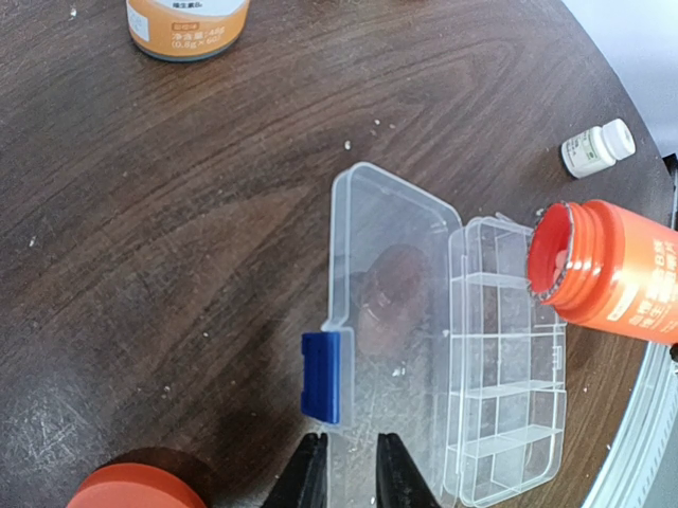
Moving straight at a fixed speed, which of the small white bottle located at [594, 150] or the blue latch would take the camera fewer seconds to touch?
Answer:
the blue latch
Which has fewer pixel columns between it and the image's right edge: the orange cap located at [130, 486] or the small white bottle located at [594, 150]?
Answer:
the small white bottle
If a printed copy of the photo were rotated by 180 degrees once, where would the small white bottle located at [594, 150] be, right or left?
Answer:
left
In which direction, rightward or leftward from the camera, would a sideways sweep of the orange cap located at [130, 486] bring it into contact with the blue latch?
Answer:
rightward
